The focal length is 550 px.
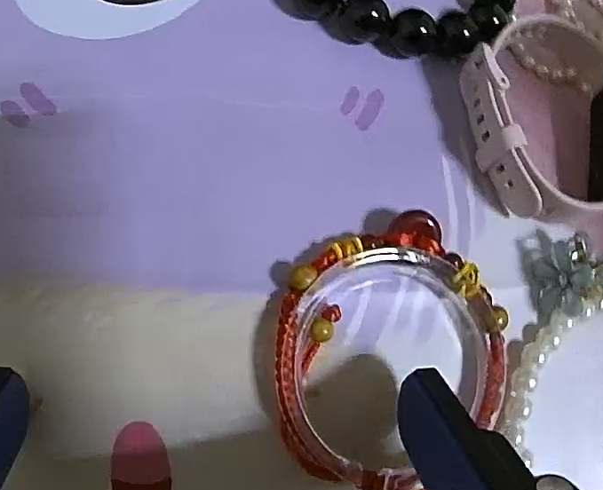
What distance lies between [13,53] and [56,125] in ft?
0.101

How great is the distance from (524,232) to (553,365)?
39mm

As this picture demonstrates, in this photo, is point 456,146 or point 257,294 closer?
point 257,294

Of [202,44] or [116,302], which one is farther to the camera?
[202,44]

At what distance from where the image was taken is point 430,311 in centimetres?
13.9

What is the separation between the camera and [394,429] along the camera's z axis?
0.128m

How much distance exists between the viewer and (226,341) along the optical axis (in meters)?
0.126

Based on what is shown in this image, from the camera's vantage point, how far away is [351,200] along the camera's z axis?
0.144 m

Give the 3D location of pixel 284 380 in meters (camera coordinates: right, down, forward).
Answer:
(-0.003, 0.031, 0.123)

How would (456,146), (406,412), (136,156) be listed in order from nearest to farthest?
(406,412) < (136,156) < (456,146)

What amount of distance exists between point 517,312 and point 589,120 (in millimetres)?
80

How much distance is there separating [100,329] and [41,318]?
0.015 meters

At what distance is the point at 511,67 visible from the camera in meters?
0.172

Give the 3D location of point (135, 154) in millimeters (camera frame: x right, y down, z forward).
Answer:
(-43, -24, 136)

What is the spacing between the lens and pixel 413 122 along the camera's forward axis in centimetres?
15.5

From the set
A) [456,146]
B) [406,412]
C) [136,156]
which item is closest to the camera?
[406,412]

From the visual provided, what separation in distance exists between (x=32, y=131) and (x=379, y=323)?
0.104 meters

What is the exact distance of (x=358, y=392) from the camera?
129mm

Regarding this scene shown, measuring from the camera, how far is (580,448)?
5.36 inches

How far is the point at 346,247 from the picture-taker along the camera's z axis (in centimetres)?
13.2

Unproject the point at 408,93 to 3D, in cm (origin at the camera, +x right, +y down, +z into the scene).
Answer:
(3.3, -4.5, 15.8)

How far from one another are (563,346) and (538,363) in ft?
0.037

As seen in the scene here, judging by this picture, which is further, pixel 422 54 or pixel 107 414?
pixel 422 54
